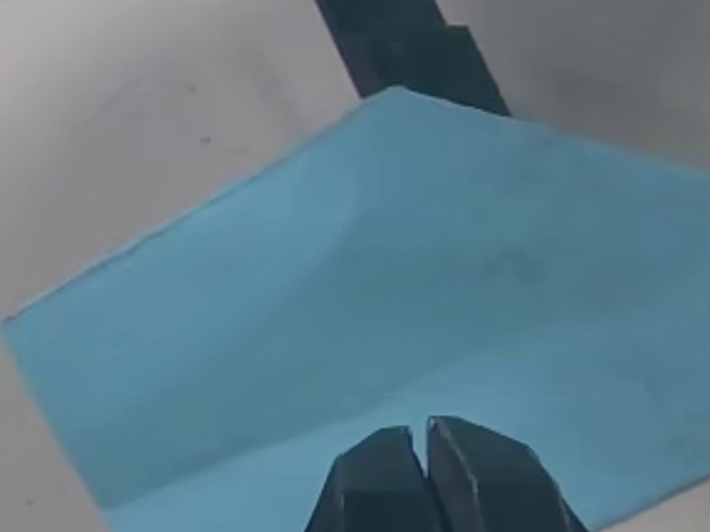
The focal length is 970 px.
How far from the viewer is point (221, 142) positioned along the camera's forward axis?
9.64 inches

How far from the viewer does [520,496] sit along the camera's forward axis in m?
0.073

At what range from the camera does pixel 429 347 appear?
0.153 meters

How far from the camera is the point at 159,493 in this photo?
167mm

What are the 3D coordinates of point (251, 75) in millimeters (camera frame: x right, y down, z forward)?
(-28, -50, 261)

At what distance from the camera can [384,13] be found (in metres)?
0.181

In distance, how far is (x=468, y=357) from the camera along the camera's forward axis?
0.147 meters

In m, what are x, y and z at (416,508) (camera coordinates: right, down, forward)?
(0.005, 0.019, 0.074)

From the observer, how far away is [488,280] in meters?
0.159

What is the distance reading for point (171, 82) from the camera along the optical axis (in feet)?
0.910

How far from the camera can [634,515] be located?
11.8 centimetres
